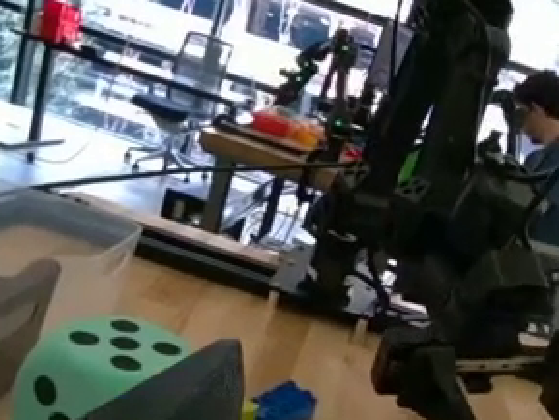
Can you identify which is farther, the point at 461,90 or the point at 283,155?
the point at 283,155

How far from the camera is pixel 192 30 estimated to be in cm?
427.2

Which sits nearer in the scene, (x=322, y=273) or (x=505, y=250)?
(x=505, y=250)

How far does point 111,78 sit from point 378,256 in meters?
3.814

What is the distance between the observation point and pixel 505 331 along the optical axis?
1.500 feet

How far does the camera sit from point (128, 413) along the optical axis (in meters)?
0.077

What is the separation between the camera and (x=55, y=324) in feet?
1.571

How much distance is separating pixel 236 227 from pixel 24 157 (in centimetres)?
173.5

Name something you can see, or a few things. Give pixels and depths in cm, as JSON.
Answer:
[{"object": "teal die", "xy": [101, 378], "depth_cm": 34.3}]

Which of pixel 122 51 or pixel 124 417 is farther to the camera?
pixel 122 51

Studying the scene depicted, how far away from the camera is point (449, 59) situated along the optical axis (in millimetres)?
577

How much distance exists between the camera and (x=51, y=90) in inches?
171.86

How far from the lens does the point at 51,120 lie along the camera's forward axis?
173.08 inches

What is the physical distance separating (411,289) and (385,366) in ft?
0.440

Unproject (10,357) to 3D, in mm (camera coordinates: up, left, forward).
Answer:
(-97, 173, 427)

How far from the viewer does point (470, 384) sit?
1.509 ft

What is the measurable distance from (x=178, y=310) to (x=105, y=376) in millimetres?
300

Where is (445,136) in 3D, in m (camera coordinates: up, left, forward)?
(0.067, -0.153, 0.565)
